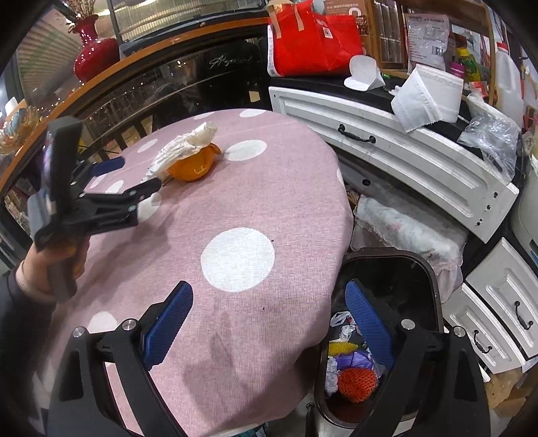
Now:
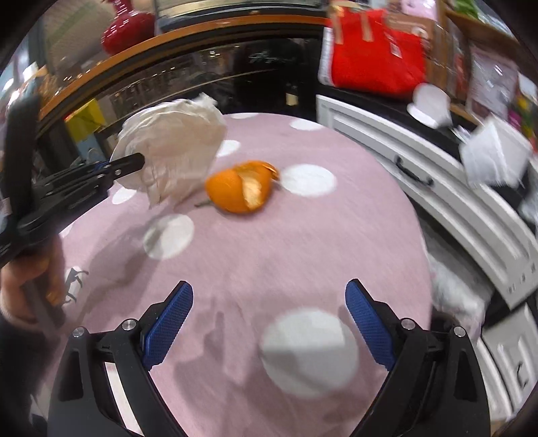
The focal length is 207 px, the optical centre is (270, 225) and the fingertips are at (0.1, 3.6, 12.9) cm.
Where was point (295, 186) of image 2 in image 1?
[234, 156]
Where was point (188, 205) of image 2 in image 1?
[161, 187]
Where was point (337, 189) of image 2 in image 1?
[267, 151]
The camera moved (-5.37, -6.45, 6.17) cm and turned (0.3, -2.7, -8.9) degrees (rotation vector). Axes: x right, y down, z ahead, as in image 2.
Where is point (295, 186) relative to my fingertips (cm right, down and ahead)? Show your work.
Match in image 1: (234, 156)
Lens distortion: small
Without the rotation = (234, 156) rotated by (-0.3, 2.7, 8.9) degrees = (255, 154)
Parallax in x = 255 - 295 = -40 px
Pixels from centre = 255 - 270 = -15 px
Depth = (focal length · move right - pixels from centre · move ahead) / parallax = (207 · (-5.37) - (-15) · 6.17) / (-40) = (-1111.59 - (-92.55)) / (-40) = -1019.04 / (-40) = 25.5 cm
Right of the camera ≈ 3.2 cm
Down from the camera ≈ -5.0 cm
Offset = (right, down, depth) - fingertips = (3.2, -5.0, 25.5) - (0.1, 3.6, 12.9) = (3.1, -8.6, 12.6) cm
Would the fingertips close on that exact spot? no
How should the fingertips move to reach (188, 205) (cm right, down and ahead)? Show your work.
Match in image 1: (161, 187)
Lens distortion: too large to triangulate
Depth by eye ≈ 25.0 cm
Right of the camera ≈ -10.5 cm
Down from the camera ≈ -2.6 cm
Offset = (right, down, depth) - fingertips = (-10.5, -2.6, 25.0) - (0.1, 3.6, 12.9) = (-10.6, -6.2, 12.1) cm
Would the fingertips close on that exact spot? no
